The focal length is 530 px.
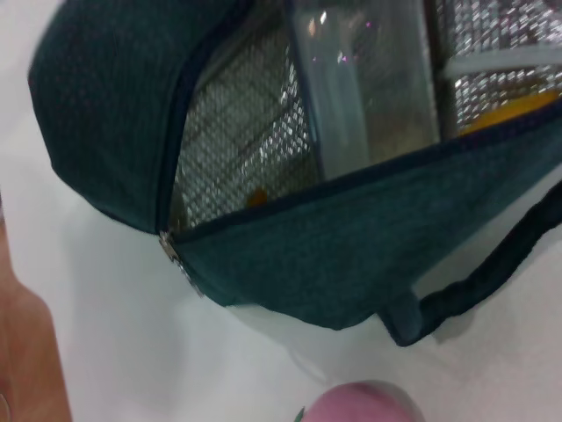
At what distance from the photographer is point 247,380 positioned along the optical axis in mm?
308

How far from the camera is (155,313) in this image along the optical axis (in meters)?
0.346

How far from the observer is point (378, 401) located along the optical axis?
10.32 inches

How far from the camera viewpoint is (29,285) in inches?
15.33

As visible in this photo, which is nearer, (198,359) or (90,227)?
(198,359)

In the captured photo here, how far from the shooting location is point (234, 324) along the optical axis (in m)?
0.326

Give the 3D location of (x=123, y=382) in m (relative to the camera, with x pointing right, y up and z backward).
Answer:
(-0.100, -0.104, -0.329)

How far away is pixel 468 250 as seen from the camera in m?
0.308

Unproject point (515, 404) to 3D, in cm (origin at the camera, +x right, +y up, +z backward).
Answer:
(11.2, -9.4, -26.3)

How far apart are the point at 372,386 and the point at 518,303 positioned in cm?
8.9

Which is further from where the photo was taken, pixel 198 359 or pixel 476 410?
pixel 198 359

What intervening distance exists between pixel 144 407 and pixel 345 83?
22.0 centimetres

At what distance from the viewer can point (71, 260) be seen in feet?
1.274

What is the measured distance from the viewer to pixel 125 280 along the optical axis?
0.365 metres

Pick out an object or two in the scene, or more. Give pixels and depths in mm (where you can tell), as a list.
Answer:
- banana (518, 109)
- bag (351, 255)
- clear lunch box (351, 88)
- peach (364, 403): 260 mm

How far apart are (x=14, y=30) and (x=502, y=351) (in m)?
0.576

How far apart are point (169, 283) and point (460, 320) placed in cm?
18.4

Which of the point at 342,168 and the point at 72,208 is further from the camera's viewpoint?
the point at 72,208
